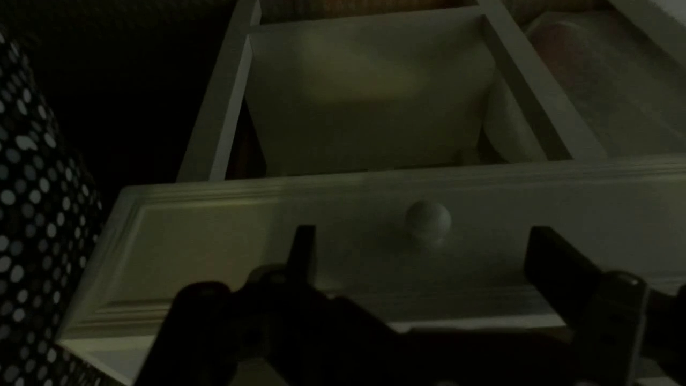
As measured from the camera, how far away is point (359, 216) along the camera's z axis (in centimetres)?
18.7

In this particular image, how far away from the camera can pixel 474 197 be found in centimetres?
19.1

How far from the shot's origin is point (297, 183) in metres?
0.204

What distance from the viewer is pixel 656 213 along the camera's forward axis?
18.0 centimetres

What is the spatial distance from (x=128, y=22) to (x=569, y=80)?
616mm

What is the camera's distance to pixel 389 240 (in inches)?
7.00

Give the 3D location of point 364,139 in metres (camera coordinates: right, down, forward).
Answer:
(0.029, -0.084, 0.594)

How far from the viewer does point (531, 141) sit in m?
0.474

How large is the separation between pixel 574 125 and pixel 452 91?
227mm

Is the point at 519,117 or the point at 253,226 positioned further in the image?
the point at 519,117

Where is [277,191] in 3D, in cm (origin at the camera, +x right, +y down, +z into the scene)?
(-3.4, -0.2, 20.1)

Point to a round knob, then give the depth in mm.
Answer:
(427,220), 172 mm

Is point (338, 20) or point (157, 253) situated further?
point (338, 20)

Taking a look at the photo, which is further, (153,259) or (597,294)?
(153,259)

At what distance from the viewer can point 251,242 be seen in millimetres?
182

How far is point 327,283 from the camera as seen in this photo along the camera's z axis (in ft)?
0.542

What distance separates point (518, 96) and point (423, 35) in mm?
160

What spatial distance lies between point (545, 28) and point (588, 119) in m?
0.200
